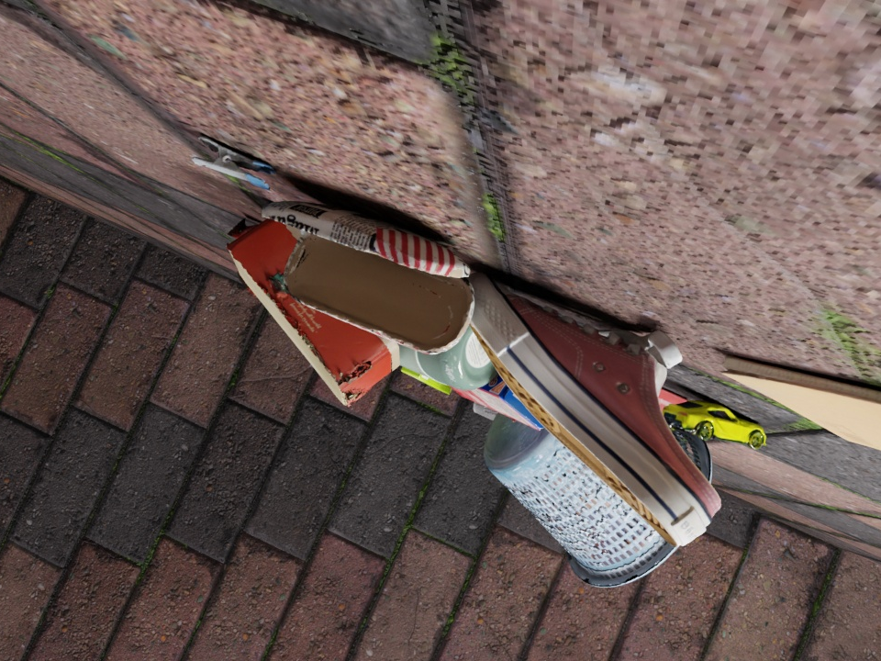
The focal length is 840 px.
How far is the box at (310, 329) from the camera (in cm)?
74.3
